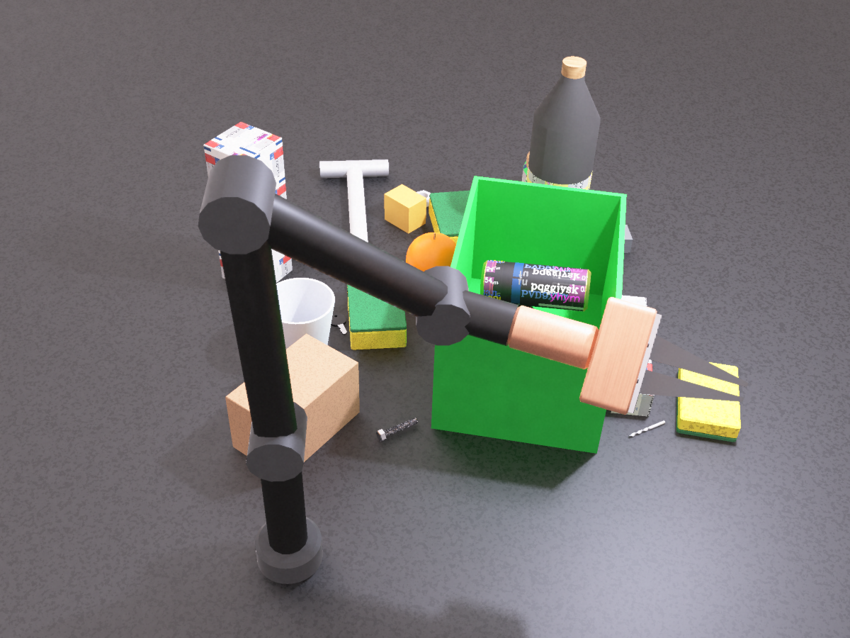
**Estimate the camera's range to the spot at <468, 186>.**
1.59 m

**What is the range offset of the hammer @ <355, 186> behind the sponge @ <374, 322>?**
0.26 m

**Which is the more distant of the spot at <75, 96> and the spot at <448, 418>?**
the spot at <75, 96>

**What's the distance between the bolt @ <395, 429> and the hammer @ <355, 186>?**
0.50 m

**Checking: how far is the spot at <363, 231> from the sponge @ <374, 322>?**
0.22 m

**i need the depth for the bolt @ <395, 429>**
1.18 m

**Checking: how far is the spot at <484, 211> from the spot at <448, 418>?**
0.31 m

